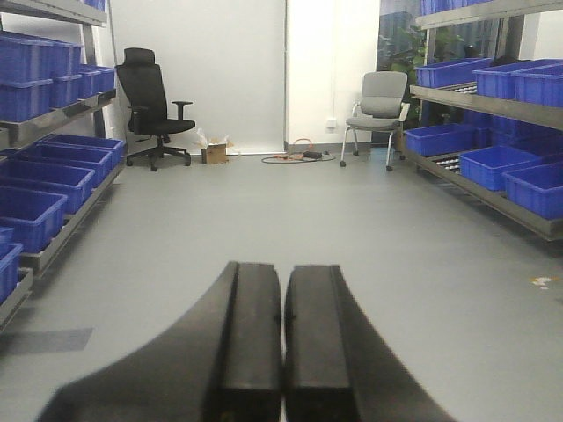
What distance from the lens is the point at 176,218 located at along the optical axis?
282.0 cm

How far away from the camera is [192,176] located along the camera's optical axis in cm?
379.5

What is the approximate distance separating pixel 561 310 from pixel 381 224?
1.067 m

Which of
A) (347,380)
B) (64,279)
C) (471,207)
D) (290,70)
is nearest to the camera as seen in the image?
(347,380)

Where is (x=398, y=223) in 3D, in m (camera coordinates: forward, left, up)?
(2.653, -0.779, -0.193)

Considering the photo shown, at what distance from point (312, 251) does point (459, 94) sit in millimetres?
1494

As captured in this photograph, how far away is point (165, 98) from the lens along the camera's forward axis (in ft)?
13.462

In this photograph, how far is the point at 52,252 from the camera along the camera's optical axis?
192.1 cm

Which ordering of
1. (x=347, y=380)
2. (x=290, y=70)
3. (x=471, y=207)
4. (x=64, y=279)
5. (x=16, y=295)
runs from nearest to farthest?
(x=347, y=380) < (x=16, y=295) < (x=64, y=279) < (x=471, y=207) < (x=290, y=70)

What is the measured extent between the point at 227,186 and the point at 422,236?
5.265ft

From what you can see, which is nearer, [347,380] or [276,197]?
[347,380]

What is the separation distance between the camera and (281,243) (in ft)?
7.919

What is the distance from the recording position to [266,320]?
0.309ft

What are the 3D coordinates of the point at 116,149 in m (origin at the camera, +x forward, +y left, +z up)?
(3.169, 1.122, 0.314)

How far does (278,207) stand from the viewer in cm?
298.9

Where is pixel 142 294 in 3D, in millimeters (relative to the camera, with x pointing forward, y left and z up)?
(1926, 565, -454)

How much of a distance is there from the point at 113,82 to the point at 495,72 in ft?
8.429

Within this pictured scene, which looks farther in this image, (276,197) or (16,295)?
(276,197)

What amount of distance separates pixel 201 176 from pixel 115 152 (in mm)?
834

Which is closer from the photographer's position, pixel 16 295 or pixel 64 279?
pixel 16 295

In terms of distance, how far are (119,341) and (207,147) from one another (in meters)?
2.636

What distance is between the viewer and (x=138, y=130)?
3.889 meters

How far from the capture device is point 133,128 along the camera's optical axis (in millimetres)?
3891
